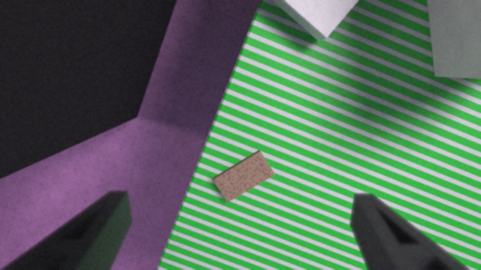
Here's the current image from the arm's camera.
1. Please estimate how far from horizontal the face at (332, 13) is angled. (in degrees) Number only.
0
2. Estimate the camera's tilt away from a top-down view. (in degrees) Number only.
11
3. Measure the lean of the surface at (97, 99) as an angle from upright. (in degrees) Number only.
0
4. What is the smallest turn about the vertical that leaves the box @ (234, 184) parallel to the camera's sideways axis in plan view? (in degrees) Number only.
32
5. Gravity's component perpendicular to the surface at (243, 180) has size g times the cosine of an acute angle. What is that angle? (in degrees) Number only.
0
